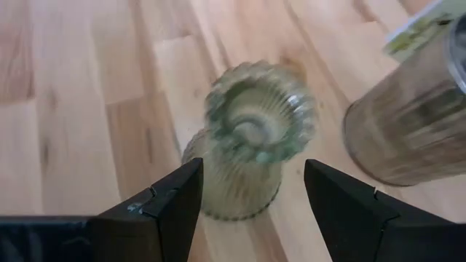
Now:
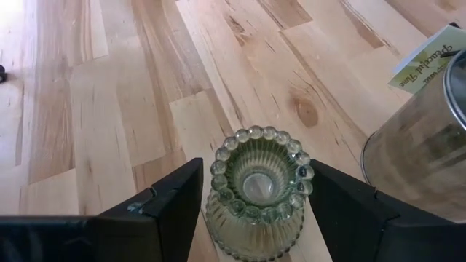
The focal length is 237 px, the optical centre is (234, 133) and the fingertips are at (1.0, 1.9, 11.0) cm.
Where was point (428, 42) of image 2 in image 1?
[429, 8]
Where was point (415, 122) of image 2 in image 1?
[408, 80]
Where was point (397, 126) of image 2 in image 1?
[387, 87]
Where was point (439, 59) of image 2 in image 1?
[434, 27]
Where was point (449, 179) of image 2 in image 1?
[431, 135]
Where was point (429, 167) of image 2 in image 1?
[415, 123]
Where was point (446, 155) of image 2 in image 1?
[434, 111]
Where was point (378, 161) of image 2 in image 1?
[362, 123]
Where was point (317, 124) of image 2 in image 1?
[305, 86]
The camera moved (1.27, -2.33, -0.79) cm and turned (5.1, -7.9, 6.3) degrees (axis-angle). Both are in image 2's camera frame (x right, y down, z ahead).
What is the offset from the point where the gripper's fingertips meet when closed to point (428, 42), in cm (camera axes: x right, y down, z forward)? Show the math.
Same point in image 1: (429, 8)
Lens distortion: small
With the camera's turn undone = (429, 8) rotated by (-5.1, 7.9, -6.3) degrees = (463, -4)
Shift in y = -4 - 42 = -46 px
Pixels from centre = -4 - 133 = -137 px
Depth = (focal length · move down - pixels from centre · move ahead) / shift = (237 · (-2.33) - (-137) · (-0.79)) / (-46) = (-552.21 - 108.23) / (-46) = -660.44 / (-46) = 14.4 cm
Right of the camera ≈ 12.0 cm
Down from the camera ≈ -5.6 cm
Offset = (right, down, depth) - fingertips = (12.0, -5.6, 14.4) - (1.0, 1.9, 11.0) = (11.0, -7.5, 3.4) cm
Would the fingertips close on that exact spot? no
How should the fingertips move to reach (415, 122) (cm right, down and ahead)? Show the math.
Same point in image 1: (408, 80)
Lens distortion: small
With the camera's turn undone = (408, 80) rotated by (-5.1, 7.9, -6.3) degrees = (453, 74)
Shift in y = 74 - 122 = -48 px
Pixels from centre = 74 - 133 = -59 px
Depth = (focal length · move down - pixels from centre · move ahead) / shift = (237 · (-2.33) - (-59) · (-0.79)) / (-48) = (-552.21 - 46.61) / (-48) = -598.82 / (-48) = 12.5 cm
Right of the camera ≈ 9.7 cm
Down from the camera ≈ -0.6 cm
Offset = (right, down, depth) - fingertips = (9.7, -0.6, 12.5) - (1.0, 1.9, 11.0) = (8.7, -2.5, 1.5) cm
Would the fingertips close on that exact spot? no
